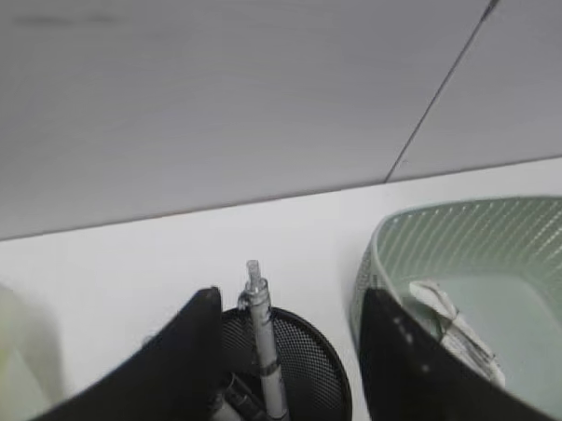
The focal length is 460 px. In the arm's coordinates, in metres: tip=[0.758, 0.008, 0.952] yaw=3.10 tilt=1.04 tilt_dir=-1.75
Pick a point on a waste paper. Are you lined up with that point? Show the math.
Waste paper: at (454, 330)
Spot straight below the gripper: (229, 415)
Offset right in the picture ≈ 0.161 m
Offset up in the picture ≈ 0.078 m
Picture right, in the arm's axes = (cos(yaw), sin(yaw)) = (cos(3.10), sin(3.10)) = (-0.999, 0.042)
Picture up, in the arm's axes = (-sin(yaw), cos(yaw)) = (-0.042, -0.999)
Move = offset right × picture right + offset up × picture up = 0.161 × (-0.999, 0.042) + 0.078 × (-0.042, -0.999) = (-0.164, -0.071) m
New position = tip + move = (0.758, 0.008) + (-0.164, -0.071) = (0.594, -0.063) m
Distance to move = √((-0.164)² + (-0.071)²) = 0.179 m
Lined up (within 0.02 m)? 0.179 ≥ 0.02, so no
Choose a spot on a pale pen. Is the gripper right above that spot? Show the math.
Pale pen: at (265, 356)
Spot straight below the gripper: (229, 415)
Offset right in the picture ≈ 0.015 m
Offset up in the picture ≈ 0.026 m
Picture right, in the arm's axes = (cos(yaw), sin(yaw)) = (cos(3.10), sin(3.10)) = (-0.999, 0.042)
Picture up, in the arm's axes = (-sin(yaw), cos(yaw)) = (-0.042, -0.999)
Move = offset right × picture right + offset up × picture up = 0.015 × (-0.999, 0.042) + 0.026 × (-0.042, -0.999) = (-0.016, -0.025) m
New position = tip + move = (0.758, 0.008) + (-0.016, -0.025) = (0.742, -0.017) m
Distance to move = √((-0.016)² + (-0.025)²) = 0.030 m
Lined up (within 0.02 m)? 0.030 ≥ 0.02, so no
